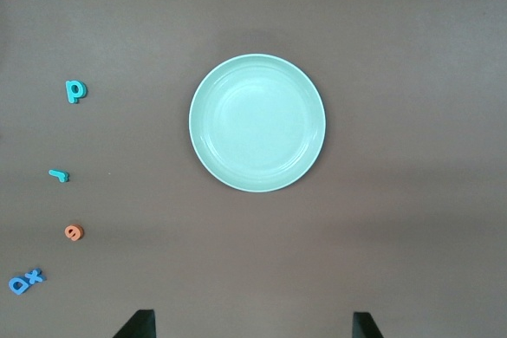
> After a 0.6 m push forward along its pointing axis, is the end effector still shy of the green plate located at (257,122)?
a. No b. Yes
a
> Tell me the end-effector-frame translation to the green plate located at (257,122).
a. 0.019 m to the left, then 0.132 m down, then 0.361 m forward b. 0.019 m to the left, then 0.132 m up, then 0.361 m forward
b
